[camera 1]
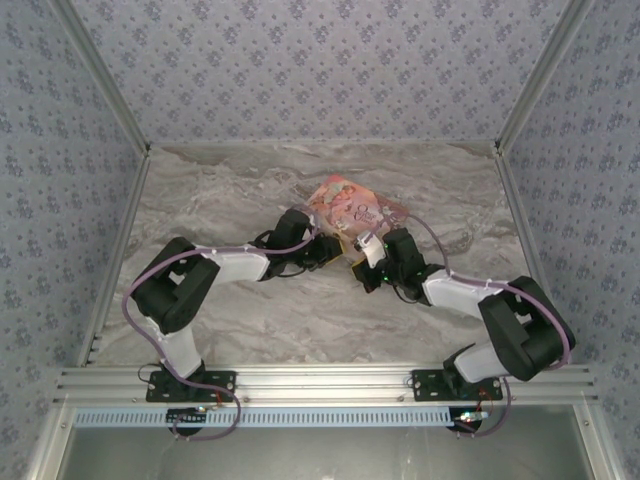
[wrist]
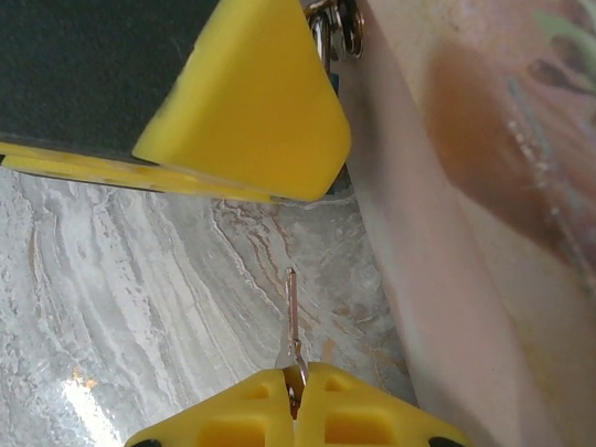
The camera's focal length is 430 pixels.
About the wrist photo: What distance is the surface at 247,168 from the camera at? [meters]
0.066
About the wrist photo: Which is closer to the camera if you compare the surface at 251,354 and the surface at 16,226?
surface at 251,354
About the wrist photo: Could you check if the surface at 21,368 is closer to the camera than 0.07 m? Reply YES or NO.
NO
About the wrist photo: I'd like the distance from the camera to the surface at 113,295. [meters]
0.163
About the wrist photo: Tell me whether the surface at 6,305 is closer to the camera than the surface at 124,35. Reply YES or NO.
NO
